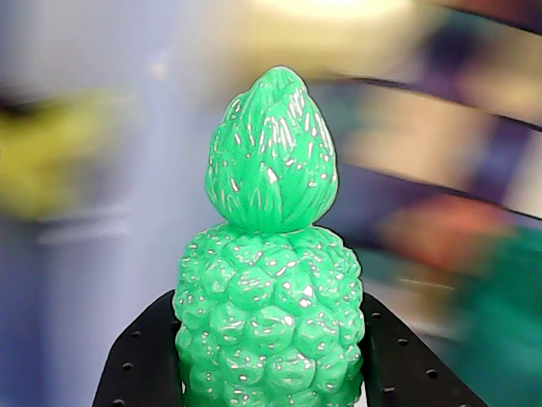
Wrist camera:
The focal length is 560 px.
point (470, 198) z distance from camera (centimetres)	33
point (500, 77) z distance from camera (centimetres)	30
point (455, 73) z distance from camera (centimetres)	30
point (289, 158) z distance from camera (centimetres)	11
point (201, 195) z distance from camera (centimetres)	33
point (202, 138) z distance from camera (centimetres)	33
